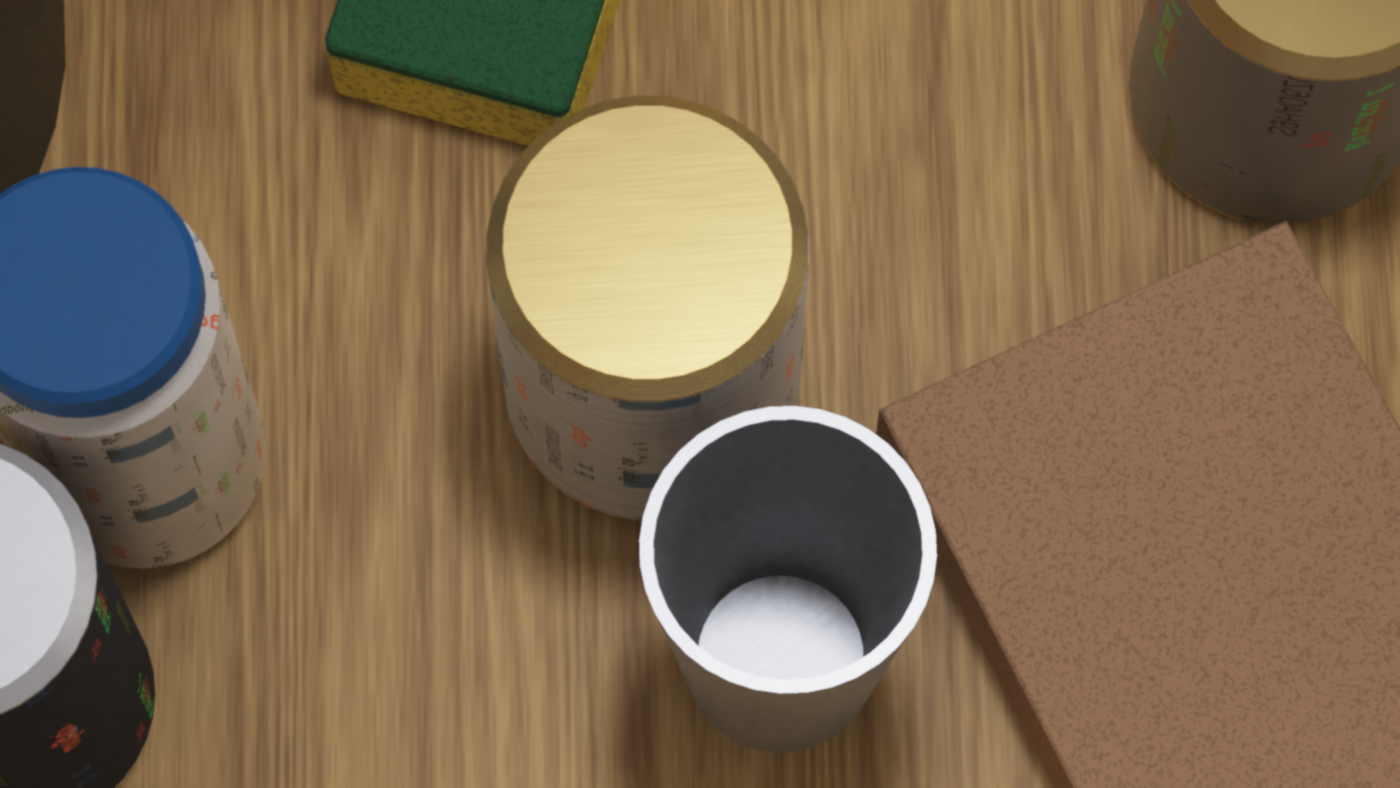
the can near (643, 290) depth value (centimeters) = 103.9
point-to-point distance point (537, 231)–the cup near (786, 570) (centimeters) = 12.9
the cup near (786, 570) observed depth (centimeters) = 112.5
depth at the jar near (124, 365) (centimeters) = 100.2
